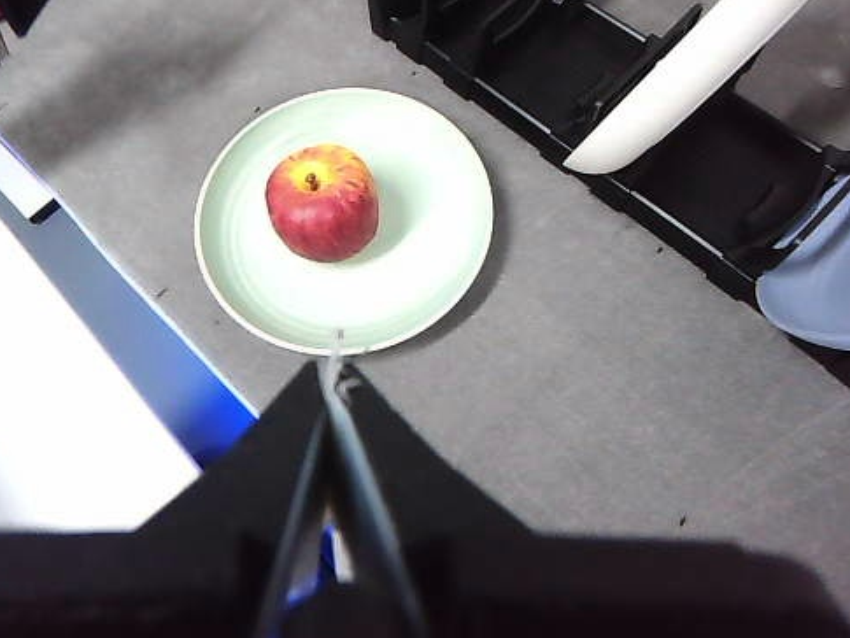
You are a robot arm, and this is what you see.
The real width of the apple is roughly 2.6 inches.
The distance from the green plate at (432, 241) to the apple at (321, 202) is 3.6 inches.
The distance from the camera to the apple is 18.8 inches.
